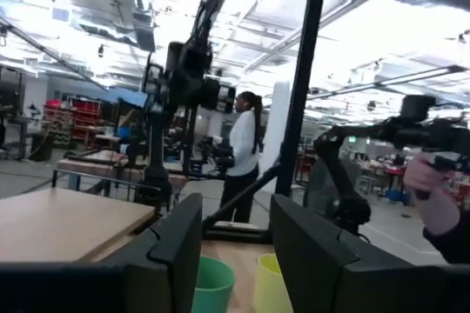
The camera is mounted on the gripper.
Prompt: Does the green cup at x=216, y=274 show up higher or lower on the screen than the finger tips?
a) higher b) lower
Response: b

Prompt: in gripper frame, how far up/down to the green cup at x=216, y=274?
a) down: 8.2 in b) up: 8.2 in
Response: a

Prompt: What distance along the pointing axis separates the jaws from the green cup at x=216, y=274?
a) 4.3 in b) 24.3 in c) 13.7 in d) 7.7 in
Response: d

